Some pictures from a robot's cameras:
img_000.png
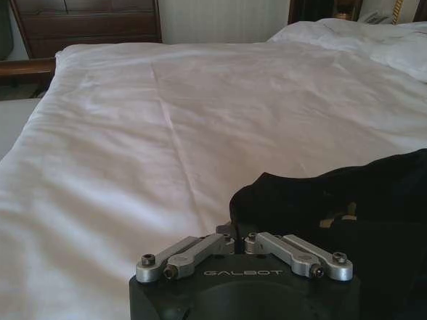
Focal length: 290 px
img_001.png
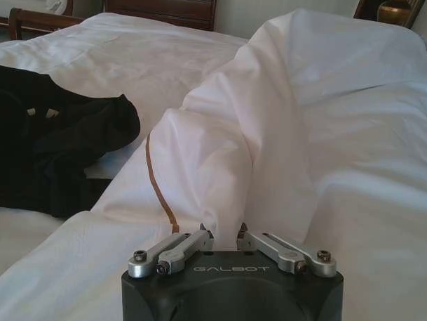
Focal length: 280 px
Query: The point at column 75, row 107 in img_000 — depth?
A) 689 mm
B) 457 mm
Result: A
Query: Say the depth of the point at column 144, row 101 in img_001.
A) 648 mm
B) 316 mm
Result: A
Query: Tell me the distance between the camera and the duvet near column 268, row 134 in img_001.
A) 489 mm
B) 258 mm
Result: B
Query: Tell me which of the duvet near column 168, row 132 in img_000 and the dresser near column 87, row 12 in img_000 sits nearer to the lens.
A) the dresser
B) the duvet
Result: B
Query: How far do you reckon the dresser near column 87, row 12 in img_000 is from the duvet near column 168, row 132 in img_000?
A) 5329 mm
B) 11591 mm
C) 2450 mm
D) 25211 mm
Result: C
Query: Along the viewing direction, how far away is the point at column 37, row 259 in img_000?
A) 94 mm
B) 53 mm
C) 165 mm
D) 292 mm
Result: D
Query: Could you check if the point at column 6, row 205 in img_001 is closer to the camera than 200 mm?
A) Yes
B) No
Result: B
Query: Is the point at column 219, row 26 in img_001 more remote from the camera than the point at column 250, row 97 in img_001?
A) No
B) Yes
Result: B
